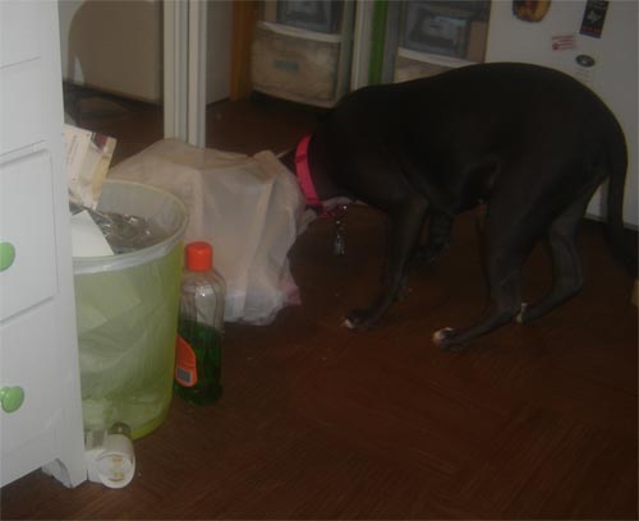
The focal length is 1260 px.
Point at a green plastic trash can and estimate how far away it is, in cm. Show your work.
Pixel: (129, 316)
Endpoints: (132, 436), (145, 185)
Size in pixels = sqrt((145 - 132)**2 + (436 - 185)**2) = 251 px
Actual size ~ 39.9 cm
Depth = focal length * actual size / size in pixels = 1260 * 39.9 / 251 = 200.3 cm
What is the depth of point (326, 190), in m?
2.504
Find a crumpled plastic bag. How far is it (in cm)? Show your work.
Pixel: (231, 218)
Endpoints: (170, 139), (298, 303)
Size in pixels = sqrt((298 - 170)**2 + (303 - 139)**2) = 208 px
Actual size ~ 39.1 cm
Depth = focal length * actual size / size in pixels = 1260 * 39.1 / 208 = 236.9 cm
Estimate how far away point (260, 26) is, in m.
3.526
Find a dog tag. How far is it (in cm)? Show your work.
Pixel: (339, 233)
Endpoints: (338, 254), (341, 206)
Size in pixels = sqrt((341 - 338)**2 + (254 - 206)**2) = 48 px
Actual size ~ 10.5 cm
Depth = focal length * actual size / size in pixels = 1260 * 10.5 / 48 = 275.6 cm
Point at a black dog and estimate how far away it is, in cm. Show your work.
Pixel: (474, 166)
Endpoints: (285, 158), (623, 189)
Size in pixels = sqrt((623 - 285)**2 + (189 - 158)**2) = 339 px
Actual size ~ 63.5 cm
Depth = focal length * actual size / size in pixels = 1260 * 63.5 / 339 = 236.0 cm
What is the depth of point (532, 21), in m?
2.773
